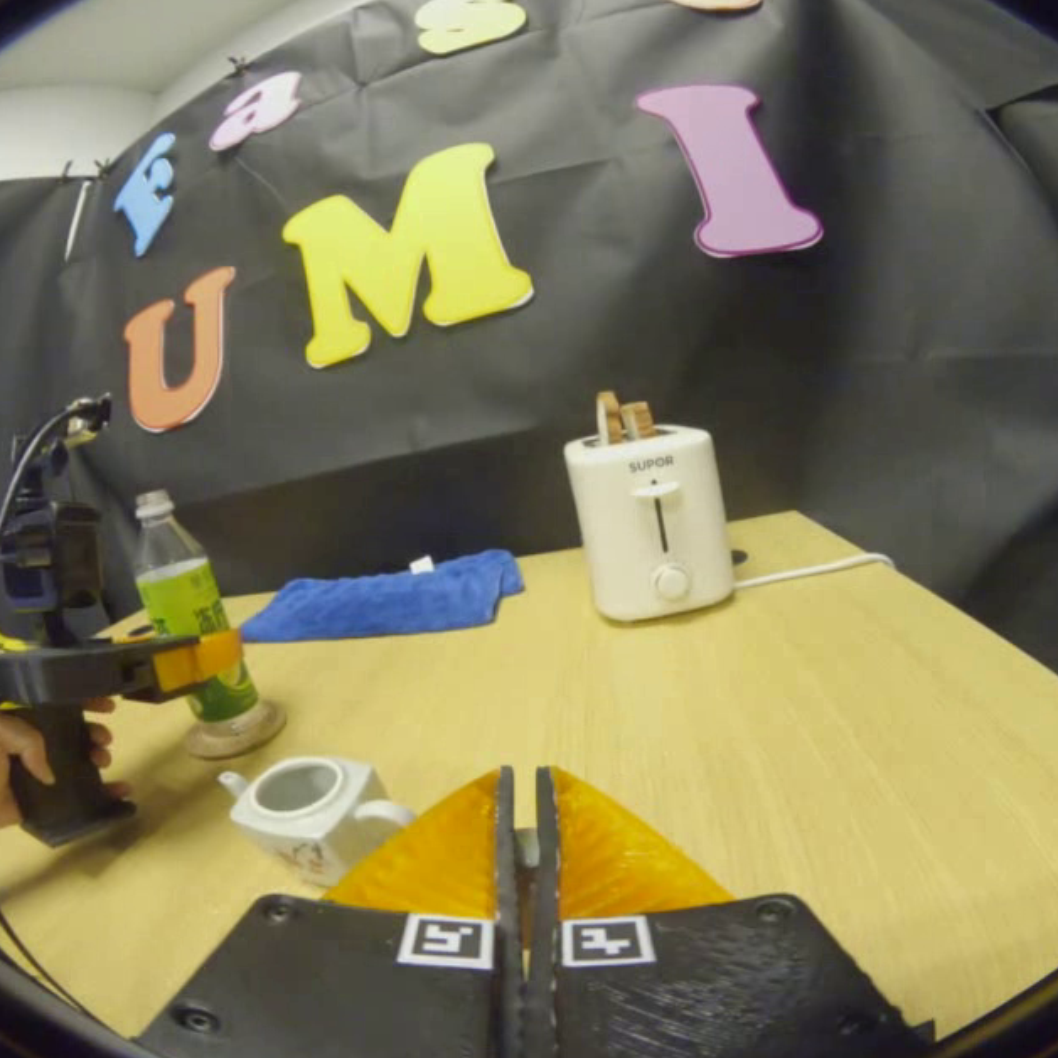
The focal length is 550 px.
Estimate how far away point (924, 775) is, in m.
0.202
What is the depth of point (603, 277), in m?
0.609
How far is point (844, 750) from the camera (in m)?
0.246
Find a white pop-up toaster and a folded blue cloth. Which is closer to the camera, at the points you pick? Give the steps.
White pop-up toaster: at (649, 523), depth ≈ 44.8 cm
Folded blue cloth: at (384, 598), depth ≈ 65.1 cm
Comparison: 44.8 < 65.1
Closer: white pop-up toaster
